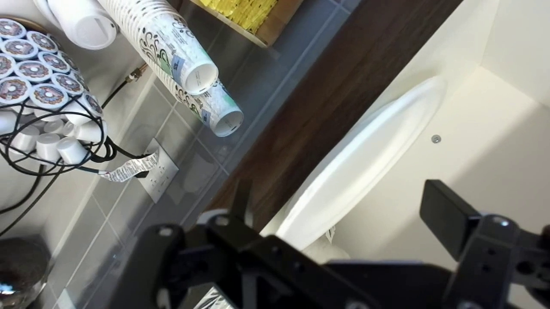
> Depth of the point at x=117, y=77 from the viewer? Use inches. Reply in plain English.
The camera sees the point at x=117, y=77 at a depth of 33.1 inches.
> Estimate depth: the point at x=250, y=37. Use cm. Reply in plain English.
The point at x=250, y=37 has a depth from the camera of 53.3 centimeters.
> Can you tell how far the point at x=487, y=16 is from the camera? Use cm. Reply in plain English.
The distance from the camera to the point at x=487, y=16 is 27.4 centimeters.
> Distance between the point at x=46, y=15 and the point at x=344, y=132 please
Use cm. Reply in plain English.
A straight line from the point at x=46, y=15 to the point at x=344, y=132 would be 67.5 centimeters long.
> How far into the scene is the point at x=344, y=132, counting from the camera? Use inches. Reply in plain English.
Measured from the camera, the point at x=344, y=132 is 9.2 inches away.
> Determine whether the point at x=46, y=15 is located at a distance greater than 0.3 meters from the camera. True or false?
true
